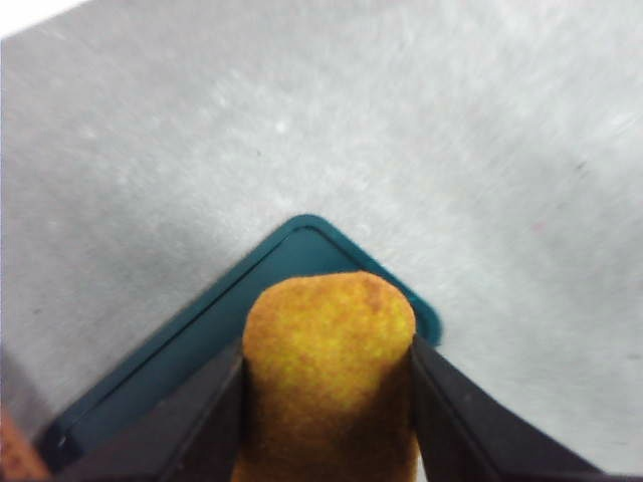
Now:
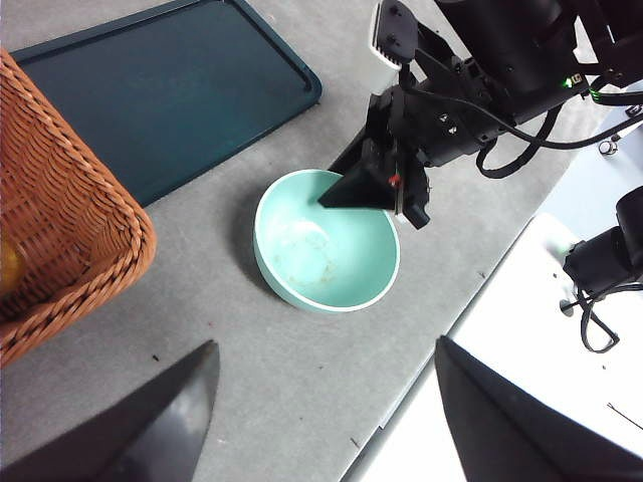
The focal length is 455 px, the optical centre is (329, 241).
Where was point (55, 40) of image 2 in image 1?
[118, 366]
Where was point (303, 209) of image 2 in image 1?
out of view
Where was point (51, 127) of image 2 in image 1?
out of view
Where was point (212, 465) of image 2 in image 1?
out of view
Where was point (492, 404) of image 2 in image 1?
on the gripper
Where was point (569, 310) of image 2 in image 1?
out of view
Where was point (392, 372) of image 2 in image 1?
out of view
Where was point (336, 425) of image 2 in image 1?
out of view
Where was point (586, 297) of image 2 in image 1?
out of view
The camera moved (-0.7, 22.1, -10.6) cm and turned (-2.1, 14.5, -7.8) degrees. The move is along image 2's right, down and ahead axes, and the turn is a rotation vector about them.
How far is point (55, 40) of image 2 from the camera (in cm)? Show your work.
In image 1: (118, 366)
Lens distortion: small
Without the rotation = (118, 366) rotated by (2.1, -14.5, 7.8) degrees = (-59, 325)
Shift in y = 325 − 40 = 285 px
Pixels from centre = 325 − 241 = 84 px
Depth = (focal length × move down − pixels from centre × move ahead) / shift = (455 × 22.1 − 84 × (-10.6)) / 285 = (10055.5 − (-890.4)) / 285 = 10945.9 / 285 = 38.4 cm
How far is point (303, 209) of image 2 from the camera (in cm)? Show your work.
In image 1: out of view, so can't triangulate
Depth ≈ 40.0 cm
